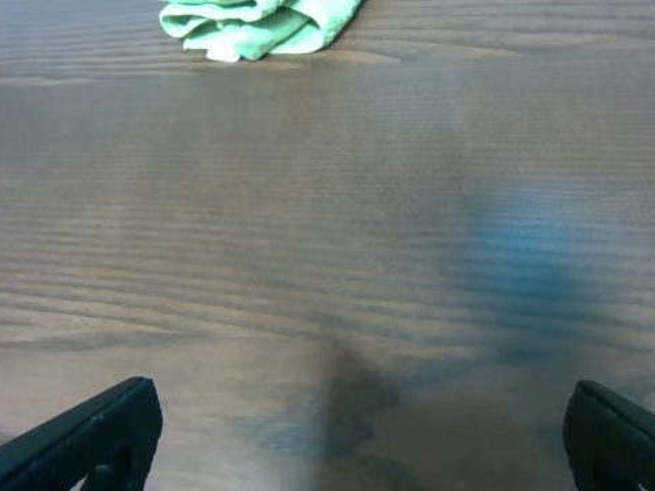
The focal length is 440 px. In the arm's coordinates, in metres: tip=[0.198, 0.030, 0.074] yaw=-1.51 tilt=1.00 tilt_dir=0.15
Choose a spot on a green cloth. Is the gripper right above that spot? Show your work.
Green cloth: at (247, 29)
Going straight down, the gripper lands at: (385, 449)
Offset right in the picture ≈ -0.079 m
Offset up in the picture ≈ 0.245 m
Picture right, in the arm's axes = (cos(yaw), sin(yaw)) = (cos(-1.51), sin(-1.51)) = (0.061, -0.998)
Picture up, in the arm's axes = (-sin(yaw), cos(yaw)) = (0.998, 0.061)
Move = offset right × picture right + offset up × picture up = -0.079 × (0.061, -0.998) + 0.245 × (0.998, 0.061) = (0.240, 0.094) m
Goal = tip + move = (0.198, 0.030) + (0.240, 0.094) = (0.438, 0.124) m
Length of the move = √(0.240² + 0.094²) = 0.258 m
Lined up (within 0.02 m)? 0.258 ≥ 0.02, so no
